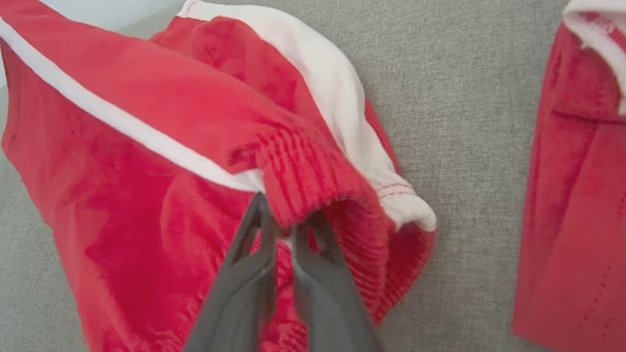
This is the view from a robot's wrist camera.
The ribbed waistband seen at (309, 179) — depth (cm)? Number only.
9.0

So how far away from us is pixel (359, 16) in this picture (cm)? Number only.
21.3

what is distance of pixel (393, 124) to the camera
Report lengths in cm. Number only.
16.8

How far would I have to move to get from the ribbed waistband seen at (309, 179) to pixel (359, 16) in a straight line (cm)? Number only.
15.1

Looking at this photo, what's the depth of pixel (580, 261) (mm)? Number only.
104

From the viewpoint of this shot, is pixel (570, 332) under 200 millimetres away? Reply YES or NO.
YES.

